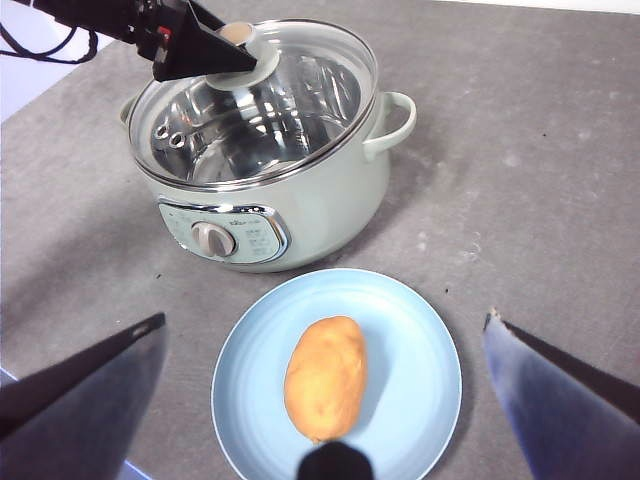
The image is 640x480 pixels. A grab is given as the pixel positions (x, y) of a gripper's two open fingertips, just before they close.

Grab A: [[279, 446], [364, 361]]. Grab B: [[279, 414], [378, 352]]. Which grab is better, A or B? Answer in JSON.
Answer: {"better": "B", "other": "finger_hits_object"}

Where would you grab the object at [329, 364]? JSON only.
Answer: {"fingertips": [[278, 371], [380, 386]]}

